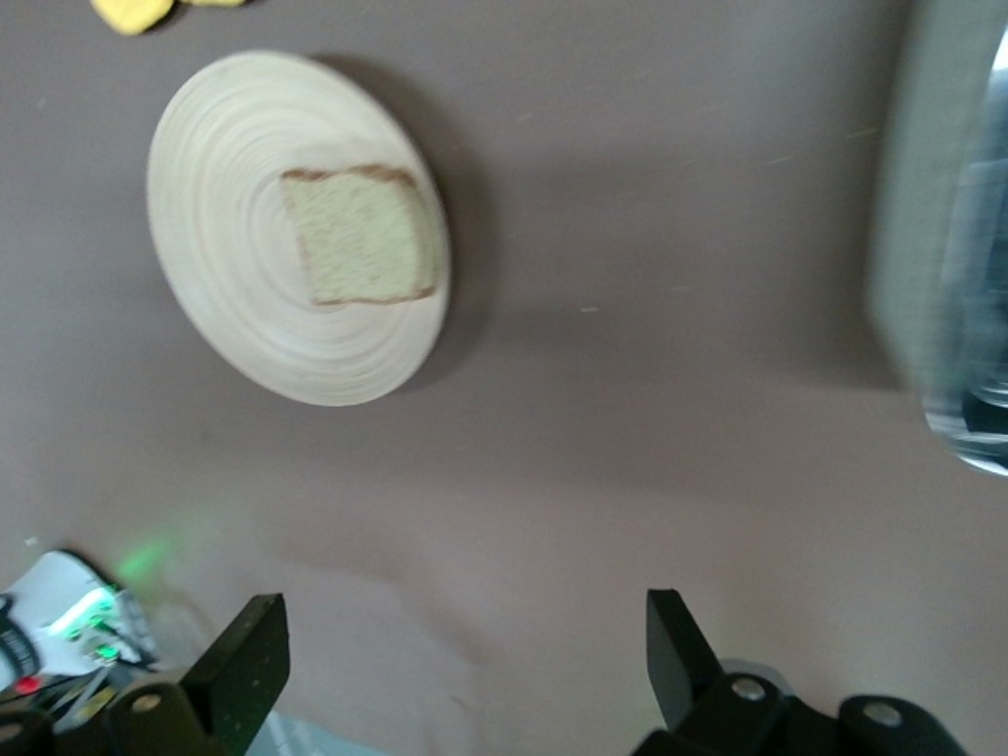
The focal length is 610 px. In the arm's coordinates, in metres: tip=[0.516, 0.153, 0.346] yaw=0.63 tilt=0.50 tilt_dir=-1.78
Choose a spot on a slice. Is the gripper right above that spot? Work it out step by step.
Slice: at (366, 243)
Going straight down, the gripper lands at: (666, 268)
Offset right in the image ≈ -0.239 m
Offset up in the image ≈ 0.012 m
Image right, in the arm's axes = (cos(yaw), sin(yaw)) = (cos(0.63), sin(0.63)) = (0.808, 0.589)
Image up, in the arm's axes = (-sin(yaw), cos(yaw)) = (-0.589, 0.808)
Move = offset right * image right + offset up * image up = -0.239 * (0.808, 0.589) + 0.012 * (-0.589, 0.808) = (-0.200, -0.131) m
Goal = tip + move = (0.516, 0.153) + (-0.200, -0.131) = (0.316, 0.022) m
Length of the move = sqrt((-0.200)^2 + (-0.131)^2) = 0.239 m
Lined up (within 0.02 m)? 0.239 >= 0.02, so no
